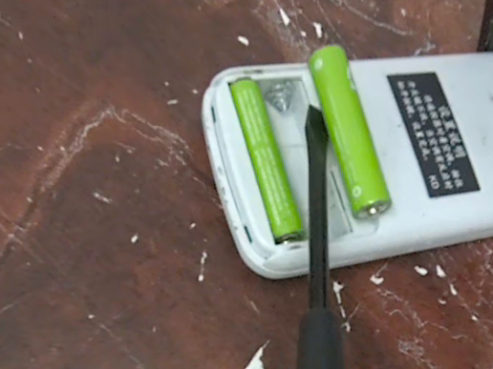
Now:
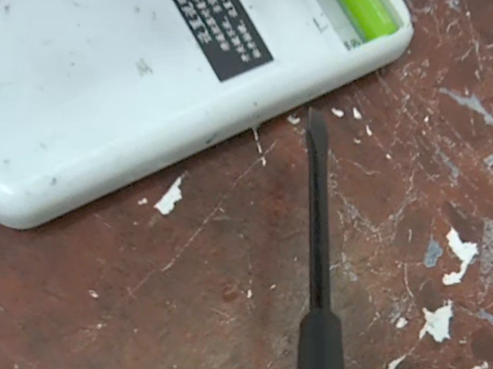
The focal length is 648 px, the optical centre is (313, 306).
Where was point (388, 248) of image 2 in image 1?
out of view
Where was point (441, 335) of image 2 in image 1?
out of view
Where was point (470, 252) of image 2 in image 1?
out of view
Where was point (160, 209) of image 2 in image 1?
out of view
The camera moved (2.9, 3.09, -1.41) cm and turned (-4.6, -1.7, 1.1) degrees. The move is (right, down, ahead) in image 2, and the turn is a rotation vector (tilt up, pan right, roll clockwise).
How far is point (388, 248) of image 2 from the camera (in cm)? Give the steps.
In image 1: out of view, so can't triangulate
Depth ~ 19.2 cm
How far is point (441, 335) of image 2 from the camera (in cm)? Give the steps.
In image 1: out of view, so can't triangulate
Depth ~ 18.9 cm
